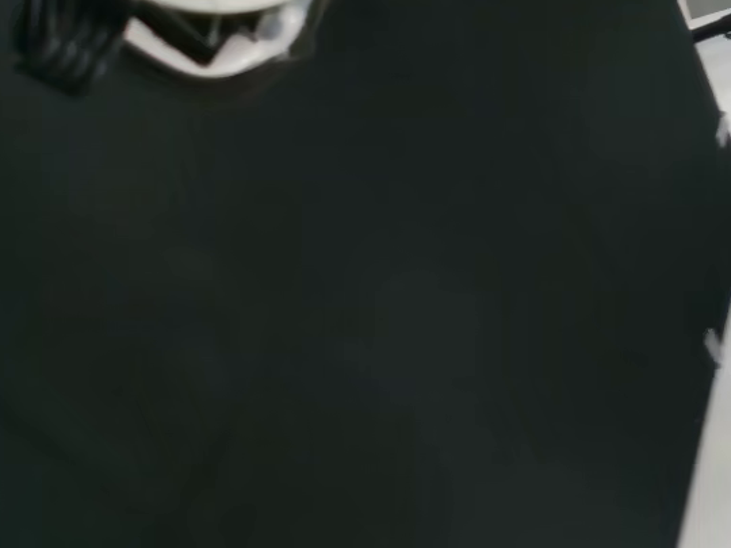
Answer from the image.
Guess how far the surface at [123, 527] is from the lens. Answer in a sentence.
Seen from the camera, the surface at [123, 527] lies at a depth of 0.360m.
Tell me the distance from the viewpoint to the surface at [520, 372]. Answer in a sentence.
Looking through the camera, the surface at [520, 372] is about 0.596m away.
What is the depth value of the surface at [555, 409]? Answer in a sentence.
The depth of the surface at [555, 409] is 0.628m.
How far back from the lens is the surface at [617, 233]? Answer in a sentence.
Measured from the camera, the surface at [617, 233] is 0.730m away.
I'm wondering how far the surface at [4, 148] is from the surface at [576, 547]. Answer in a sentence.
The vector from the surface at [576, 547] to the surface at [4, 148] has a length of 0.496m.
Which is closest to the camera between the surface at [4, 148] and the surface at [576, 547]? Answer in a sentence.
Comparing the surface at [4, 148] with the surface at [576, 547], the nearer to the camera is the surface at [4, 148].
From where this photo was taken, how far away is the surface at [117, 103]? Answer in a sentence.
Seen from the camera, the surface at [117, 103] lies at a depth of 0.373m.
